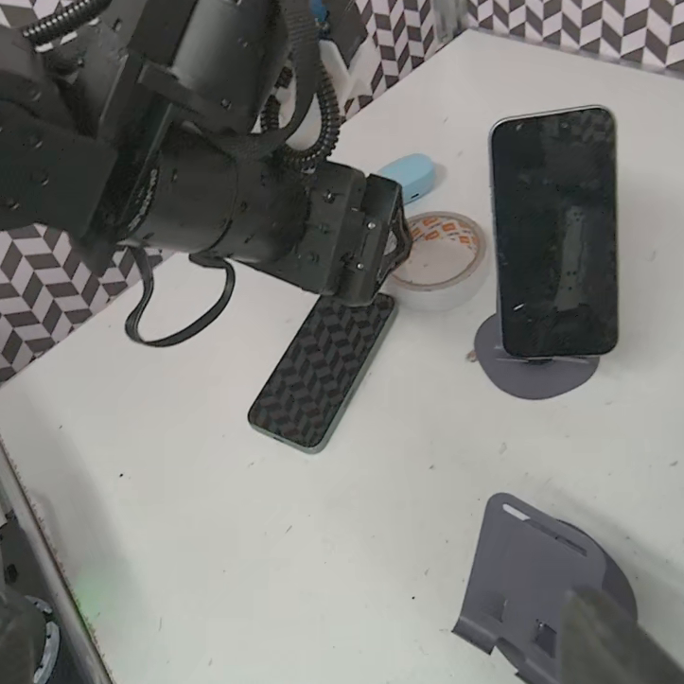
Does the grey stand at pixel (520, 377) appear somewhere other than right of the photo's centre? no
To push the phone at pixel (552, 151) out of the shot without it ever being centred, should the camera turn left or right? left
